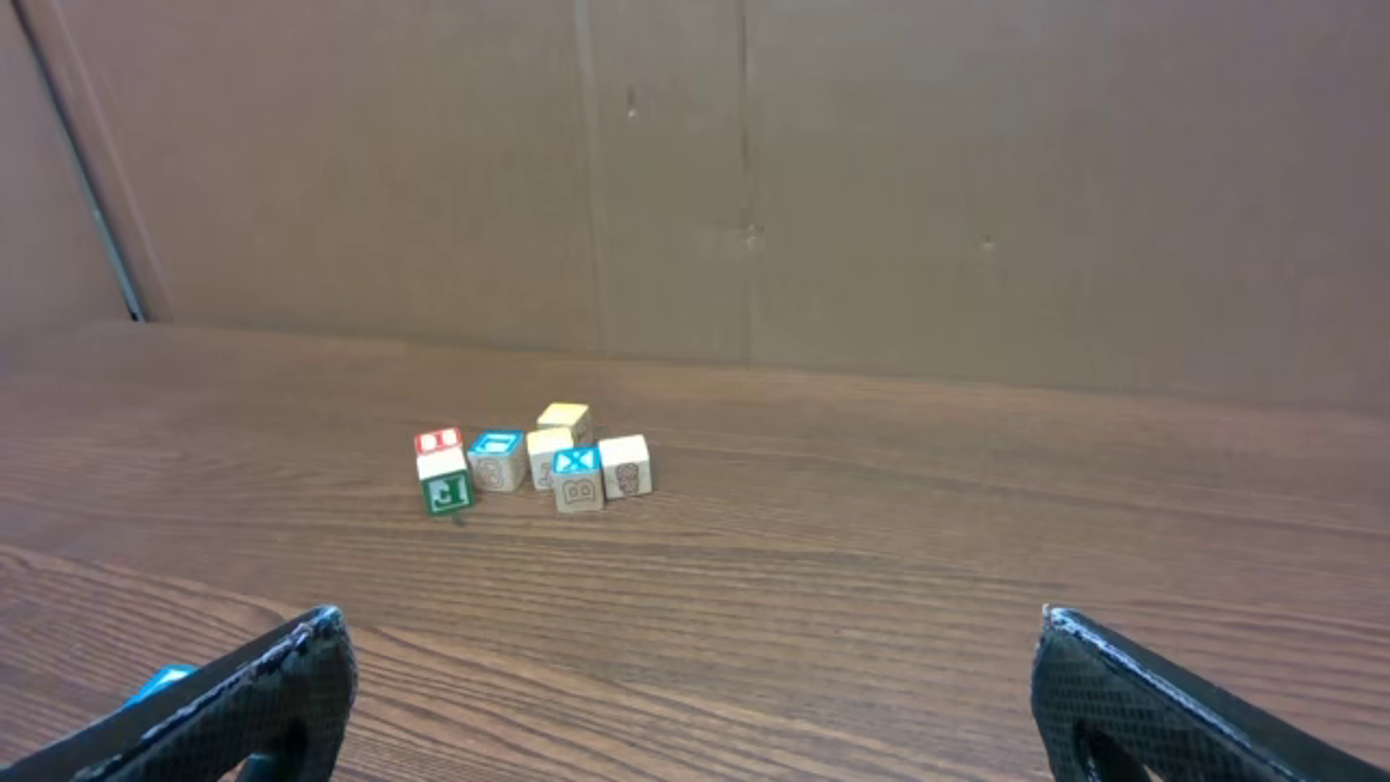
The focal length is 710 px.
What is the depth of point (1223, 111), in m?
0.473
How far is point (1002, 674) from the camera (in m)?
0.319
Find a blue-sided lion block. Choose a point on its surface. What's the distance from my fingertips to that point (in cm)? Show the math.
Where the fingertips would meet: pixel (686, 646), depth ≈ 9.5 cm
Blue-sided lion block: pixel (576, 468), depth ≈ 44.9 cm
Forward = object depth − fingertip depth = 44.9 − 9.5 = 35.4 cm
Right of the fingertips ≈ -7.1 cm
Down from the fingertips ≈ 1.6 cm
Total distance = √(forward² + right² + down²) = √(35.4² + (-7.1)² + 1.6²) = 36.1 cm
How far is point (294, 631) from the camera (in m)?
0.083
